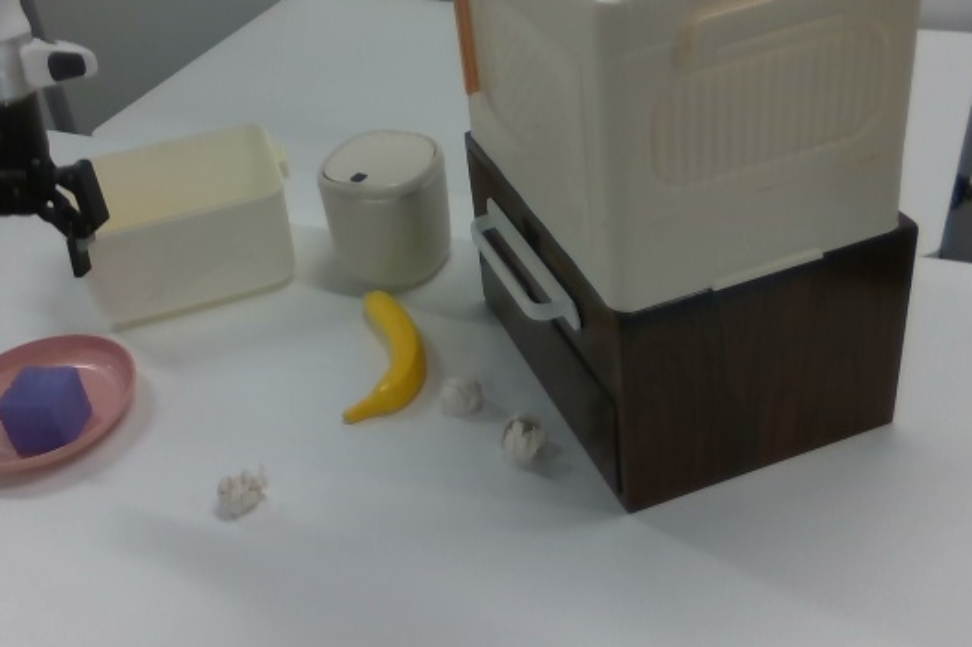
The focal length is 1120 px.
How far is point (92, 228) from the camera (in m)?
0.972
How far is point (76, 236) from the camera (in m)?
0.977
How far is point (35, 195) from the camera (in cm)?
96.6
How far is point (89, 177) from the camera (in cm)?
97.2
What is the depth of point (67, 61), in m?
0.944
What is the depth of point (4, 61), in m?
0.903
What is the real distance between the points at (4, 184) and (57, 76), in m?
0.108
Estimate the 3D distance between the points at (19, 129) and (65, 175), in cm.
5.3
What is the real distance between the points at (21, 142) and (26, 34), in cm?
9.0
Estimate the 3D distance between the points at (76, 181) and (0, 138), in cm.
6.9
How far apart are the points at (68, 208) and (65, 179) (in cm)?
4.1
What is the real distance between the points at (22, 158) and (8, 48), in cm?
9.4
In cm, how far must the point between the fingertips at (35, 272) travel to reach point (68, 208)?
7.4
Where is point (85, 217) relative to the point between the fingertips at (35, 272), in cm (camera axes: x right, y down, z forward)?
5.9, -4.9, -4.6
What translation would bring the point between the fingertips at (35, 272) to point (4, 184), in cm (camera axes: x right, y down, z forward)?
-1.1, -7.8, -4.7
